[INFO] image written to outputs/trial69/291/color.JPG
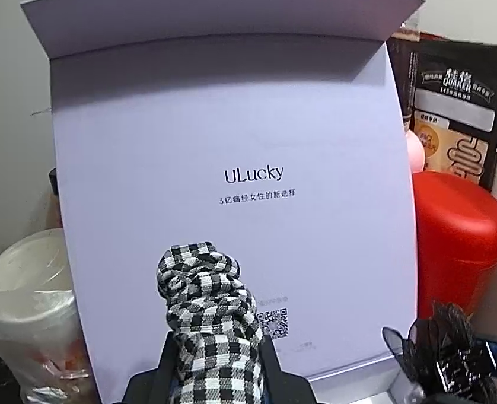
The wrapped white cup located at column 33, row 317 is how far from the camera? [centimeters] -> 17.3 cm
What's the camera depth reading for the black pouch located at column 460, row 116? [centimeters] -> 29.8 cm
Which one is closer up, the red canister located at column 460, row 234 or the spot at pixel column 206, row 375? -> The spot at pixel column 206, row 375
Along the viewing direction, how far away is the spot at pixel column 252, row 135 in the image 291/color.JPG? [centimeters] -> 20.9 cm
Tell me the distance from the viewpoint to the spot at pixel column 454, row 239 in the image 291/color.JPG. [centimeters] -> 22.0 cm
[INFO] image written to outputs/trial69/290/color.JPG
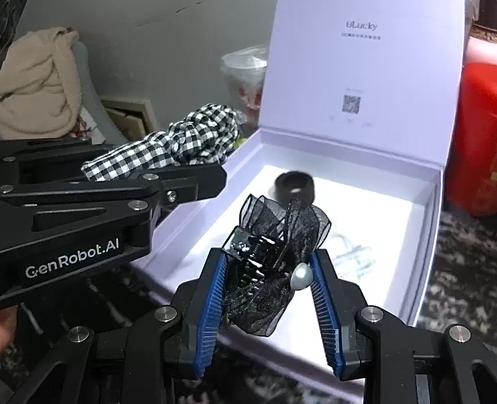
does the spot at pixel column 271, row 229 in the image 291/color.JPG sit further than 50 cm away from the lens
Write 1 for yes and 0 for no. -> 0
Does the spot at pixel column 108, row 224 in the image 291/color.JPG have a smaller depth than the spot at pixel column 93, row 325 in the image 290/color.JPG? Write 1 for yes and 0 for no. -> 1
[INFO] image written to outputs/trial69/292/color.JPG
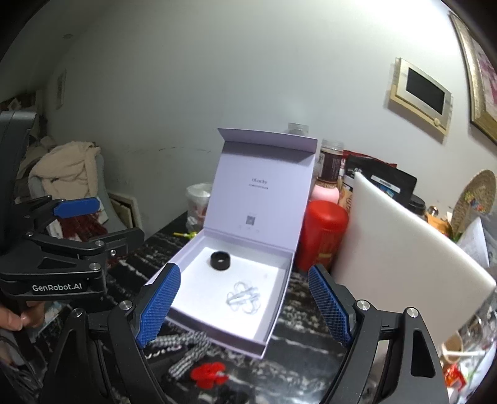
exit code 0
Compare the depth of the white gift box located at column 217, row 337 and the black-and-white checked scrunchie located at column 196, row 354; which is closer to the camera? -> The black-and-white checked scrunchie
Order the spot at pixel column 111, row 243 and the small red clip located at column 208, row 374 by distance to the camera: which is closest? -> The spot at pixel column 111, row 243
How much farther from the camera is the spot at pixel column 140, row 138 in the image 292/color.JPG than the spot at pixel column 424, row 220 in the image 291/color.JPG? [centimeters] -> 50.4 cm
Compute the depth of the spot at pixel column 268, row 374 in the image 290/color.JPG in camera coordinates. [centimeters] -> 20.9 cm
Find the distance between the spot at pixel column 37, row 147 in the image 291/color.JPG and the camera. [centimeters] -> 33.0 cm
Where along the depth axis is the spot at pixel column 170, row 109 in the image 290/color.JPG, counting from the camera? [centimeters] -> 85.4 cm
